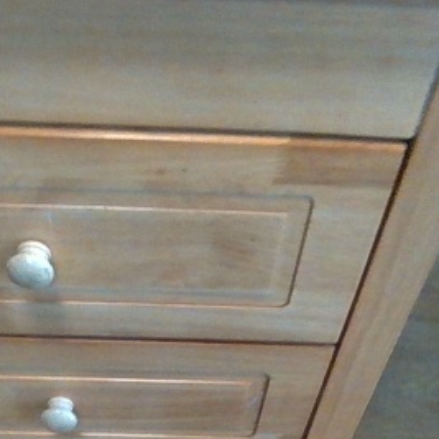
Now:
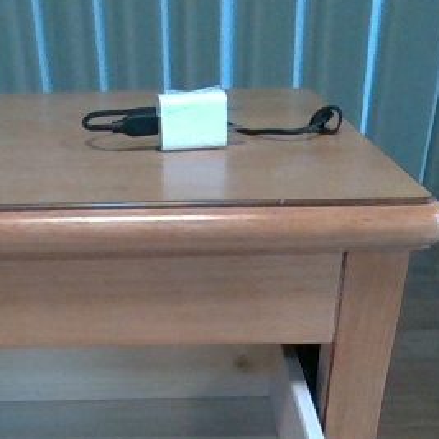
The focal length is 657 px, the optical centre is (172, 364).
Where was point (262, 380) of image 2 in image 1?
hidden
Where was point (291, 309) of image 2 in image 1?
[370, 89]
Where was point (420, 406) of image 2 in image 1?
hidden
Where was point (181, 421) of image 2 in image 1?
hidden
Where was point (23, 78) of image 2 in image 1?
out of view
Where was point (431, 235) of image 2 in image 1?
out of view
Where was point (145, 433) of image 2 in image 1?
hidden
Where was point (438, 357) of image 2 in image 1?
out of view
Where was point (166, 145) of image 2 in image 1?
out of view
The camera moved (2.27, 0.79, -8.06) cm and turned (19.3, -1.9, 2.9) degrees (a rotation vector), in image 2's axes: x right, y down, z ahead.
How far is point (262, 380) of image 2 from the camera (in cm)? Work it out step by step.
In image 1: hidden, so can't triangulate
Depth by eye ≈ 54.8 cm
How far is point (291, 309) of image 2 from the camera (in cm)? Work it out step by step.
In image 1: (370, 89)
Lens distortion: small
Without the rotation = (370, 89) rotated by (-19.3, 1.9, -2.9) degrees = (370, 314)
Parallax in x = 370 - 291 = 79 px
Pixels from centre = 370 - 172 = 198 px
Depth = (focal length * move right - pixels from centre * move ahead) / parallax = (657 * 2.27 - 198 * (-8.06)) / 79 = (1491.39 - (-1595.88)) / 79 = 3087.27 / 79 = 39.1 cm
